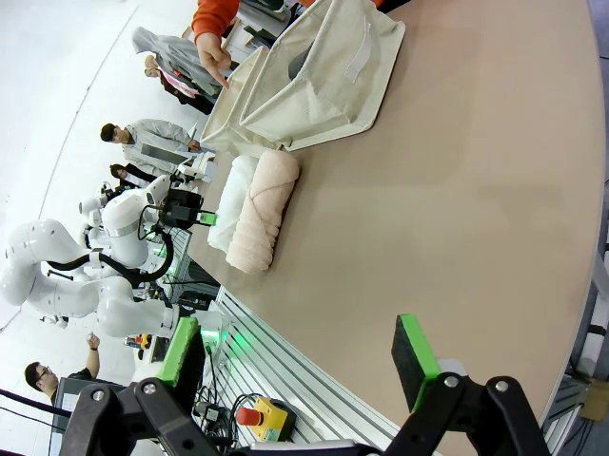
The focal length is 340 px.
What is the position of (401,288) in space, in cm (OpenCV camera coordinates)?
(9.6, 5.4, 33.6)

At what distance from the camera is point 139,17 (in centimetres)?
472.1

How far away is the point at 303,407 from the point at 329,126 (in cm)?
51.4

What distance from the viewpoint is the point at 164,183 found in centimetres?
76.5

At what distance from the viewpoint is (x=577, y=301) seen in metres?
0.187

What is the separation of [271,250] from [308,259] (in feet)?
0.351

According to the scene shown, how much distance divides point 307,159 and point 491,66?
0.361 meters

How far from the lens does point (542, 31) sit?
0.837 feet

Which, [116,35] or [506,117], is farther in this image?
[116,35]

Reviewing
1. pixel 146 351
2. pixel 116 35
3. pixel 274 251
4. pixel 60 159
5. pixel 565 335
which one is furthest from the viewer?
pixel 116 35

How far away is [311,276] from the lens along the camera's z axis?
0.475 metres

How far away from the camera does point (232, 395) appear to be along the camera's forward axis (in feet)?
2.833

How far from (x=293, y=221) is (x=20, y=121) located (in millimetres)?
5570

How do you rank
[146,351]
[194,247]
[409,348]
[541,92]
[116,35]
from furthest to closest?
[116,35] → [146,351] → [194,247] → [541,92] → [409,348]

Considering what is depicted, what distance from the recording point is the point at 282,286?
53.6 cm

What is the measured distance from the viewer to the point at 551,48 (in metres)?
0.245

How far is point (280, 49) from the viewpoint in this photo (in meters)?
0.652

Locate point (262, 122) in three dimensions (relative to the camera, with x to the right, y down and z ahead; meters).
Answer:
(-0.075, -0.196, 0.576)

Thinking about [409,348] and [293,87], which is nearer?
[409,348]

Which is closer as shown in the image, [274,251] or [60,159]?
[274,251]

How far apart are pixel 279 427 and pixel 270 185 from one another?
18.28 inches

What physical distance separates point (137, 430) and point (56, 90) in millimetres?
5953

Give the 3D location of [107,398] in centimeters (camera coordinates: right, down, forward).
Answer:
(-6.3, 5.2, 8.8)
